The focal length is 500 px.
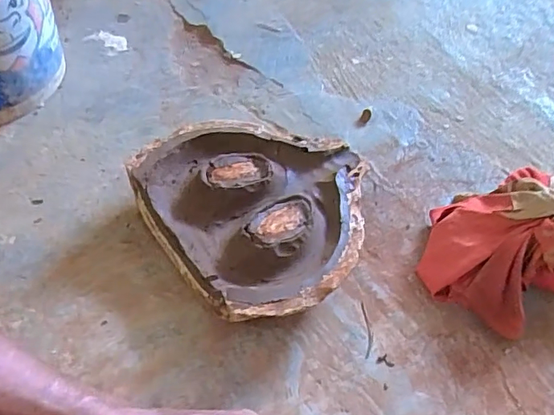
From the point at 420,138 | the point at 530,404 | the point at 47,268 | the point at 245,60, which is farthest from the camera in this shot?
the point at 245,60

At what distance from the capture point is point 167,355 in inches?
19.65

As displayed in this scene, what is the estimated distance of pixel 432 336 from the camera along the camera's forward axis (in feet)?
1.74

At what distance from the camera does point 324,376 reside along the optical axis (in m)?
0.50

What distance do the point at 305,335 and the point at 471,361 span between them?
17.4 centimetres

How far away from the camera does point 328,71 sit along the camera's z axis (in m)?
0.79

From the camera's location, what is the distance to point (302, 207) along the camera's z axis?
560 millimetres

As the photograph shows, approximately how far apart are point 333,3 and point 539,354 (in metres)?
0.67

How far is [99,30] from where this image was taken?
0.82 meters

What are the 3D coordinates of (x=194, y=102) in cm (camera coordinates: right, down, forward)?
(-12.3, -15.6, 73.8)

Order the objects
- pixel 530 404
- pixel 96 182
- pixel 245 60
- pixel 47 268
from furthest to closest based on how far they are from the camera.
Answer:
1. pixel 245 60
2. pixel 96 182
3. pixel 47 268
4. pixel 530 404

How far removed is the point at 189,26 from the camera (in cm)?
85.1

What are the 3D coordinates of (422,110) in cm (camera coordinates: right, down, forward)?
(21.6, -14.4, 73.9)

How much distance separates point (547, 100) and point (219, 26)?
54.5 centimetres

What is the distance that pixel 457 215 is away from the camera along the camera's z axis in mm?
573

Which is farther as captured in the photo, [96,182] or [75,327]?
[96,182]

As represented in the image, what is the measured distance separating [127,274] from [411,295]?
1.053 feet

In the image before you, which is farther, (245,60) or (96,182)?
(245,60)

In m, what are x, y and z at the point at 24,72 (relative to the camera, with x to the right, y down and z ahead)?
(-0.339, -0.181, 0.665)

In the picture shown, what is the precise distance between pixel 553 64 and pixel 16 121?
2.737 feet

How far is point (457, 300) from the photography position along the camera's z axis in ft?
1.79

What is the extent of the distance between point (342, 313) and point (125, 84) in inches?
18.71

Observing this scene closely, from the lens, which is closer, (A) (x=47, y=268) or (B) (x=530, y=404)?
(B) (x=530, y=404)
